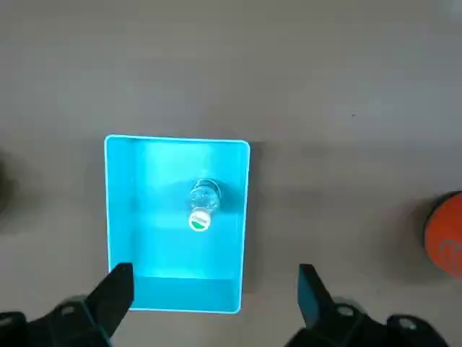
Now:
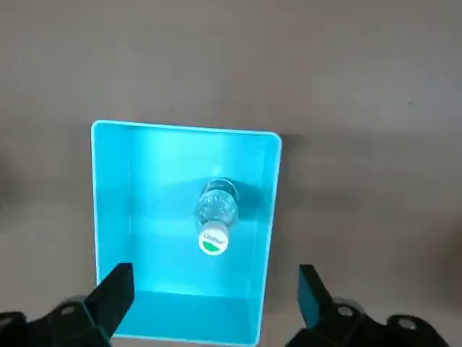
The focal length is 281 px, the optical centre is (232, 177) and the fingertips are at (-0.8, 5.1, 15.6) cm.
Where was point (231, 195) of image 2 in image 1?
[214, 190]
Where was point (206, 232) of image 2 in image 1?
[194, 214]
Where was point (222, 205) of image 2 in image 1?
[206, 197]
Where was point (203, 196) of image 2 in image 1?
[192, 191]
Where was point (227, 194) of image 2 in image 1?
[211, 190]
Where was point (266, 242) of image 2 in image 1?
[242, 231]
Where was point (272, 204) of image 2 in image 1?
[245, 198]
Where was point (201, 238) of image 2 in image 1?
[190, 219]
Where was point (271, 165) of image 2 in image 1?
[242, 167]
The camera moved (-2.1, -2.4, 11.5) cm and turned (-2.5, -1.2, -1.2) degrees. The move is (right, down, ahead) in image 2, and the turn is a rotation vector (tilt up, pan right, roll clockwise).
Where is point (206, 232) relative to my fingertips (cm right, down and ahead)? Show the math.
In image 1: (194, 214)
Lens distortion: small
Corrected for the turn = (194, 214) rotated by (2.5, 1.2, 1.2) degrees = (200, 201)
Shift in y = 201 - 232 = -31 px
Pixels from centre = 201 - 177 = 24 px
Depth = (focal length · move down - pixels from centre · move ahead) / shift = (281 · (-2.4) - 24 · 11.5) / (-31) = (-674.4 - 276) / (-31) = -950.4 / (-31) = 30.7 cm
Right of the camera = (x - centre x) · depth / focal length = (206 - 232) · 30.7 / 281 = -2.8 cm
Down from the camera = (y - centre y) · depth / focal length = (232 - 177) · 30.7 / 281 = 6.0 cm
From the fingertips = (right, down, depth) - fingertips = (-2.8, 6.0, 30.7) - (-0.8, 5.1, 15.6) = (-2.0, 0.9, 15.1) cm
Between the fingers? no
